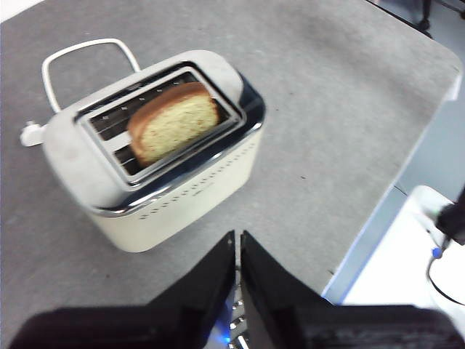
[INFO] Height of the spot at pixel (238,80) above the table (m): 0.181
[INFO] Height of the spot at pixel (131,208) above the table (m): 0.179
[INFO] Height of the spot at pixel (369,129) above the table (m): 0.000
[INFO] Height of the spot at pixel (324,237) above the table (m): 0.000
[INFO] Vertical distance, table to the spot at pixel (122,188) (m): 0.182
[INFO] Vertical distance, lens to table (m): 0.505
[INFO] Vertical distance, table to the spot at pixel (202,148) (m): 0.183
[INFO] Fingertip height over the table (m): 0.375
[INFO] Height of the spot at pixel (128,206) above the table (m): 0.181
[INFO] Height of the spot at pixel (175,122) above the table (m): 0.211
